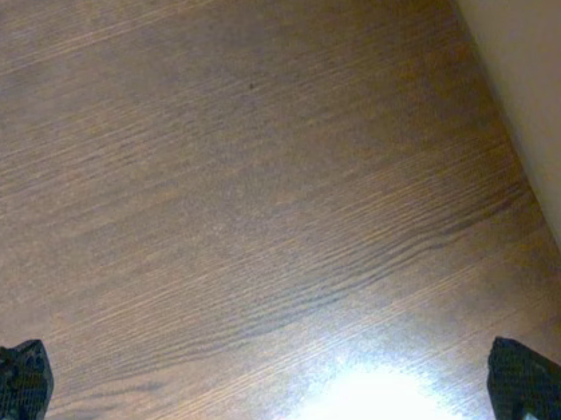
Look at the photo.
Would the spot at [354, 44] be more than 620 mm from the camera in this shot?
Answer: no
How far is the spot at [388, 52] from where the picture was taken (millimeters)?
Answer: approximately 397 mm
Distance of the spot at [338, 309] from camera < 840 mm?
Answer: yes
what depth is the spot at [43, 214] at
Answer in millimeters.
Answer: approximately 327 mm
